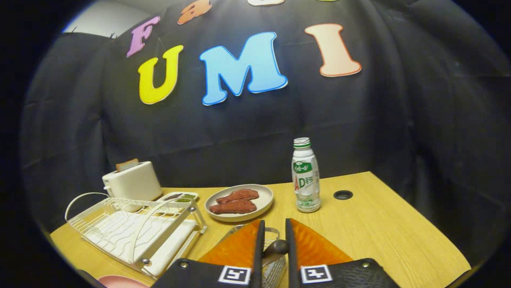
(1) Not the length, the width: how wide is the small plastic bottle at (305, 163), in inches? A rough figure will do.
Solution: Roughly 2 inches.
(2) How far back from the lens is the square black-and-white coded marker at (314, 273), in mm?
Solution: Roughly 60 millimeters.
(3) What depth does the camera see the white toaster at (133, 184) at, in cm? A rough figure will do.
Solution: Roughly 46 centimeters.
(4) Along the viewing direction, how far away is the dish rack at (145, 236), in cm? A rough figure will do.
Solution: Roughly 30 centimeters.
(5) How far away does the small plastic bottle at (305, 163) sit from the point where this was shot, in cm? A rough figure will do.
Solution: Roughly 37 centimeters.
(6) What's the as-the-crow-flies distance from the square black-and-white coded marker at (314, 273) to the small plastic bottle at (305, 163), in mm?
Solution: Roughly 316 millimeters.
